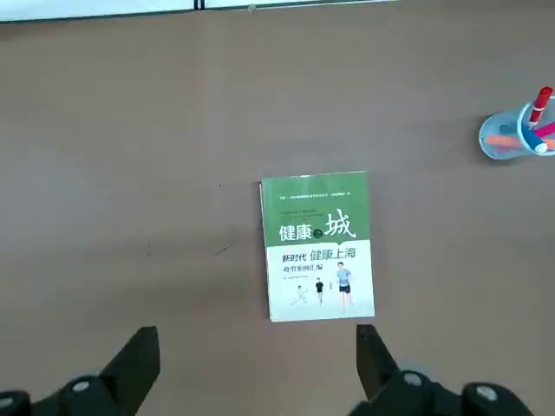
the green-and-white book at x=317, y=248 width, estimated (centimeters) = 17.5
